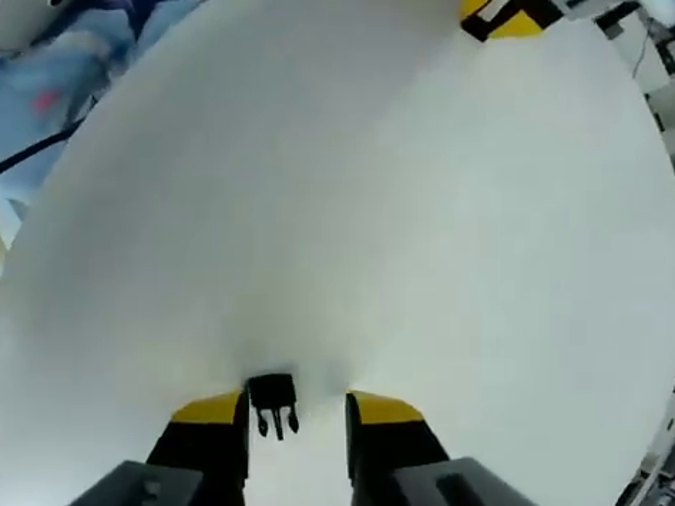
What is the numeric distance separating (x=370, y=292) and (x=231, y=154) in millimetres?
87

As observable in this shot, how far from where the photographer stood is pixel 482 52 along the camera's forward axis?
156 mm

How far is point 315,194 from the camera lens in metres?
0.129

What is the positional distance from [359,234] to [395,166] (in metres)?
0.038

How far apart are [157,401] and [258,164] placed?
0.121m

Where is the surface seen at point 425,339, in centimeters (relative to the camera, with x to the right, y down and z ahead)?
(4.3, 4.1, 13.8)

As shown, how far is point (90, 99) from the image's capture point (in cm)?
12.9

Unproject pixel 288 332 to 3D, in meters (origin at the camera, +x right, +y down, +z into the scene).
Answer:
(-0.021, 0.034, 0.124)

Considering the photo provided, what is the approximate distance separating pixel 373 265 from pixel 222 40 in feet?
0.461

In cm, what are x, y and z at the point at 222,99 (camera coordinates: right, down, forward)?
(-5.2, -7.4, 12.1)

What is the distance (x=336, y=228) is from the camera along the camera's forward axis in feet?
0.427

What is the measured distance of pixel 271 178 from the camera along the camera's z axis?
0.125 m

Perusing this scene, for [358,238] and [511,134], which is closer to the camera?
[358,238]

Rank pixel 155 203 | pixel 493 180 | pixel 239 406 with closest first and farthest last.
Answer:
pixel 239 406 < pixel 155 203 < pixel 493 180

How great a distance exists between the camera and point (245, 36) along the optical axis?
0.124 m

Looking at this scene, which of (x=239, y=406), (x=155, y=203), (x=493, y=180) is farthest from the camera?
(x=493, y=180)

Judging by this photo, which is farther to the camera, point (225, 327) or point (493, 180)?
point (493, 180)

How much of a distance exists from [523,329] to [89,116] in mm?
274

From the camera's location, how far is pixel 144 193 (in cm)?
11.3

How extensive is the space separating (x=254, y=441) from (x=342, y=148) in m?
0.144

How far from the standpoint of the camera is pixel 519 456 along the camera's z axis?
156 mm

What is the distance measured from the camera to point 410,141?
5.49 inches

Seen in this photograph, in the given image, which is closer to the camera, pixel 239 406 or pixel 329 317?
pixel 239 406
